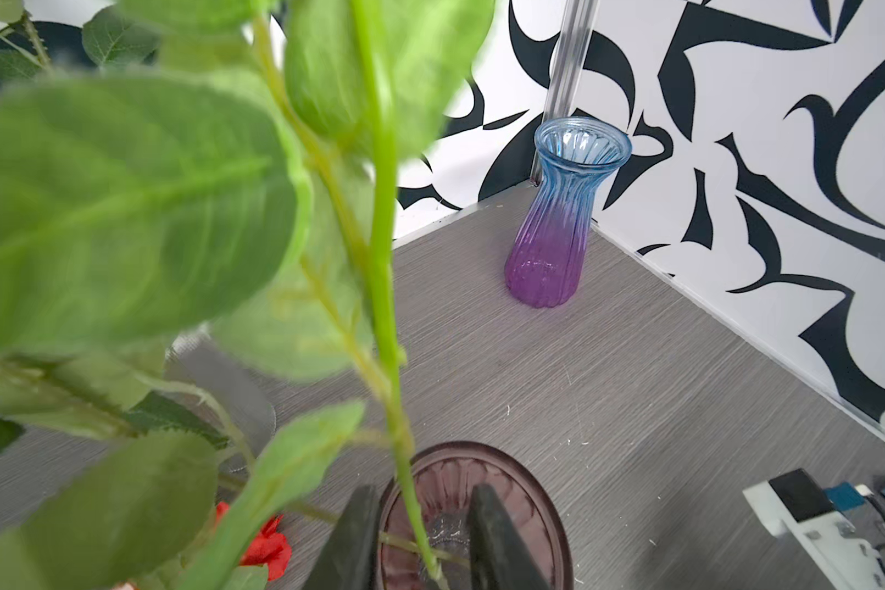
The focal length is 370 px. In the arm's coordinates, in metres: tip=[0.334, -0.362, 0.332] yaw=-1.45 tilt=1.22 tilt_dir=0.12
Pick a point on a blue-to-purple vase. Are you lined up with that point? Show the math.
Blue-to-purple vase: pixel (584, 148)
Spot straight below the gripper: (421, 586)
Gap right in the picture ≈ 0.188 m
Gap up in the picture ≈ 0.366 m
Picture right, in the arm's axes = (cos(yaw), sin(yaw)) = (cos(-1.45), sin(-1.45)) = (0.121, -0.993)
Picture up, in the arm's axes = (-sin(yaw), cos(yaw)) = (0.993, 0.121)
Move = gap right × picture right + gap up × picture up = 0.188 × (0.121, -0.993) + 0.366 × (0.993, 0.121) = (0.386, -0.142) m
New position = tip + move = (0.334, -0.362) + (0.386, -0.142) = (0.720, -0.504) m
Length of the move = √(0.386² + (-0.142)²) = 0.411 m
Lined up (within 0.02 m)? 0.411 ≥ 0.02, so no
